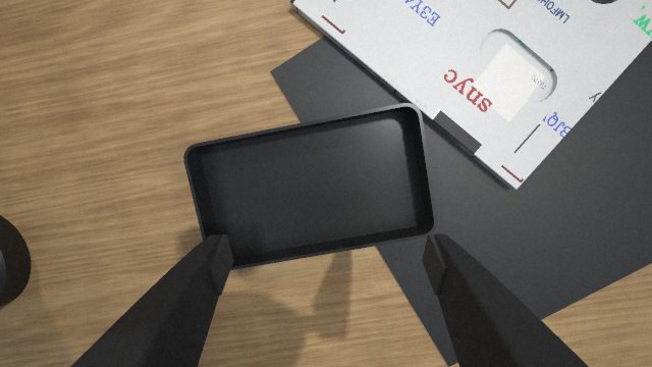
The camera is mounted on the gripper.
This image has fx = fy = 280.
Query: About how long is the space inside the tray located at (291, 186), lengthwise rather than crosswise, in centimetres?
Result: About 16.7cm.
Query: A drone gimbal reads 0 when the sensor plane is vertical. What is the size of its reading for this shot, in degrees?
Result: About 83°.
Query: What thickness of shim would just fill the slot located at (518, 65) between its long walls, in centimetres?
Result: About 2.8cm.
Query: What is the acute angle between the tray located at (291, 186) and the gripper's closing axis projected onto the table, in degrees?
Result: About 10°.
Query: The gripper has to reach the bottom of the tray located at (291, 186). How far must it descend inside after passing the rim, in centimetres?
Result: About 2.2cm.
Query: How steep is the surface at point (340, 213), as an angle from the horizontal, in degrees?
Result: About 0°.
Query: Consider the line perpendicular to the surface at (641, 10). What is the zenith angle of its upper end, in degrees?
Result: About 0°.
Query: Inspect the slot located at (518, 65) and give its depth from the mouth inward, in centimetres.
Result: About 0.3cm.
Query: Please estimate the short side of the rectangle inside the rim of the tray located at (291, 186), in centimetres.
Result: About 9.2cm.
